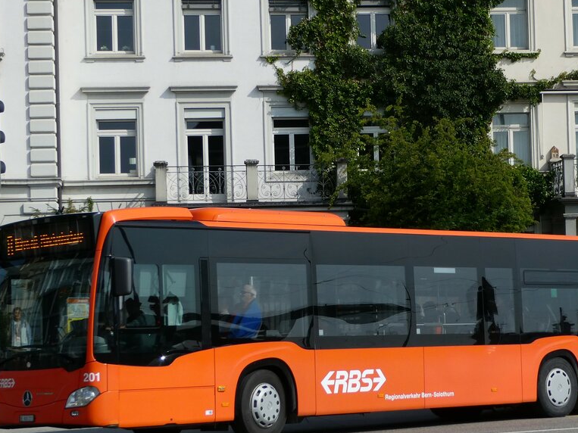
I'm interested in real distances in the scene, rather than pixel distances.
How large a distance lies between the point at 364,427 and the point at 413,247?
9.00 ft

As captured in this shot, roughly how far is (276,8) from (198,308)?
900 inches

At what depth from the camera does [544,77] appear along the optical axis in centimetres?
3737

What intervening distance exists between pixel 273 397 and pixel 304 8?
2269 cm

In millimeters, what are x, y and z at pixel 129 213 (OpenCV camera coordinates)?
(-1901, -41, 14824)

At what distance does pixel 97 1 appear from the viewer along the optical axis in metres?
36.1

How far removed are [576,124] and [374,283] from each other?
73.6ft

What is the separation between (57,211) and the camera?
33.4m

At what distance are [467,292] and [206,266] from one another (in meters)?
4.57

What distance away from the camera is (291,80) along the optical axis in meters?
36.2

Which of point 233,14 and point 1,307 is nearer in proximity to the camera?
point 1,307

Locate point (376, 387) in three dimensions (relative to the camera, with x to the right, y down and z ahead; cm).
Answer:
(119, 231, 1669)

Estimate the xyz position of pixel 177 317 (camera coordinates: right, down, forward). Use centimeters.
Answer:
(-134, 122, 1489)

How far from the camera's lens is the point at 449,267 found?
700 inches

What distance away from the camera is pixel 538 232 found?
37.3m

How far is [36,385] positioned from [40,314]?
857 millimetres

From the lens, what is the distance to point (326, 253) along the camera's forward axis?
16.5 meters

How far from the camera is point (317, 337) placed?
16.2 metres

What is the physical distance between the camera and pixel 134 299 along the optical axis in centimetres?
1457

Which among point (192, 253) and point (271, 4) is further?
point (271, 4)
